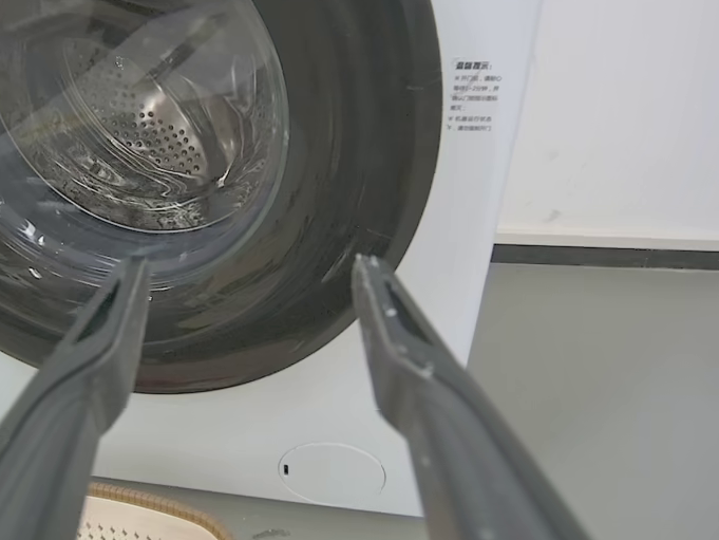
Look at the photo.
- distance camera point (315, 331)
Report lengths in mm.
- approximately 430 mm
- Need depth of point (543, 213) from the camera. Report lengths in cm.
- approximately 110.1 cm
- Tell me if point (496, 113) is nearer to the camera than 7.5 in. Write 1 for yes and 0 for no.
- 0
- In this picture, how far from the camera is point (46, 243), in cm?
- approximately 43.6 cm
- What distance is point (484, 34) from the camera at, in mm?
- approximately 349 mm
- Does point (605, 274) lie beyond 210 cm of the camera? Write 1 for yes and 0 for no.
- 0
